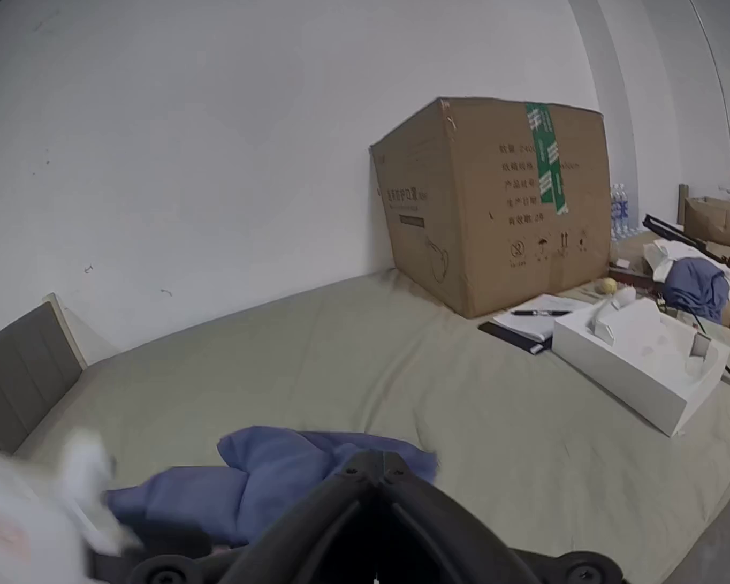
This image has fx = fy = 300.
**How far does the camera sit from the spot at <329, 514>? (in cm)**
6 cm

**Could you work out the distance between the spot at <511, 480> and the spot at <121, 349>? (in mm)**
1473 mm

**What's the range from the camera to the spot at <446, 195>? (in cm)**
64 cm

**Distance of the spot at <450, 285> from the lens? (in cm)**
74 cm

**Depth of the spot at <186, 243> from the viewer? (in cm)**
104 cm

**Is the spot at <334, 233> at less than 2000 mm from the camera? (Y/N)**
Y

